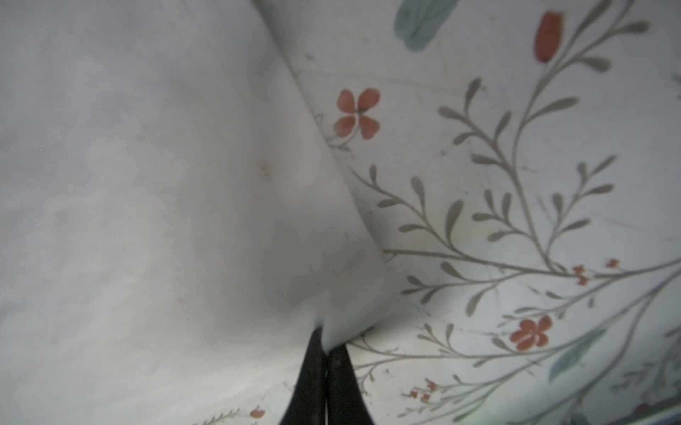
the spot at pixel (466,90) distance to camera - 0.07 m
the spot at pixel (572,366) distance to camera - 0.10 m
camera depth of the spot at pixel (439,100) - 0.07 m
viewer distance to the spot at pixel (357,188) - 0.08 m
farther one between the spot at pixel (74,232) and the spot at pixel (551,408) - the spot at pixel (551,408)
